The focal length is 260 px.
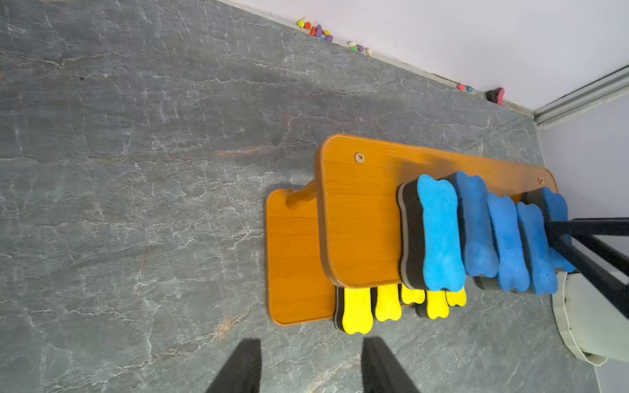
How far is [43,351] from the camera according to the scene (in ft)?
0.634

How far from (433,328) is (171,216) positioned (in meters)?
0.352

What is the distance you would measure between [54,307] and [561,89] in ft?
2.961

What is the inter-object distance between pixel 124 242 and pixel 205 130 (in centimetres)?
13.1

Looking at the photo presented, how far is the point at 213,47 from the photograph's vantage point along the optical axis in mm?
316

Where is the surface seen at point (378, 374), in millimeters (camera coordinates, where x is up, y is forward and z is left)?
(-48, 76, -18)

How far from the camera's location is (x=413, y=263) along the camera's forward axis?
169 millimetres

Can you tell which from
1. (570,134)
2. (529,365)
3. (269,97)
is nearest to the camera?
(269,97)

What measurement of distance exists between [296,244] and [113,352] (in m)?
0.183

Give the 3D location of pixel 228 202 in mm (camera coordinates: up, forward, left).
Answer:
(-6, 280, 92)

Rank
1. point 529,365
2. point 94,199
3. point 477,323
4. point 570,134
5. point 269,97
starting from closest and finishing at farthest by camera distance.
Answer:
point 94,199
point 269,97
point 477,323
point 529,365
point 570,134

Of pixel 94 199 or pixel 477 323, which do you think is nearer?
pixel 94 199

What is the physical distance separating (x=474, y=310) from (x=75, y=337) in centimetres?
47.7

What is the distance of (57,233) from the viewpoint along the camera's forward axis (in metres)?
0.213

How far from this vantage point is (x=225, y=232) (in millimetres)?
272

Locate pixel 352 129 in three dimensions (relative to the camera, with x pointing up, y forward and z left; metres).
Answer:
(0.089, 0.381, -0.053)

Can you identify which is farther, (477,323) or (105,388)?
(477,323)

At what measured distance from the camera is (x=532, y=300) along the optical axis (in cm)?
47.3

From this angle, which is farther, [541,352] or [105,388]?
[541,352]

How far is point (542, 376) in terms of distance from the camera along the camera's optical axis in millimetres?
438

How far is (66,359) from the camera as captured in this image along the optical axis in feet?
0.648

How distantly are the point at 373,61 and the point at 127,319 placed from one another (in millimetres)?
449

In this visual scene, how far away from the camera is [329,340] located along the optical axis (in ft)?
0.961
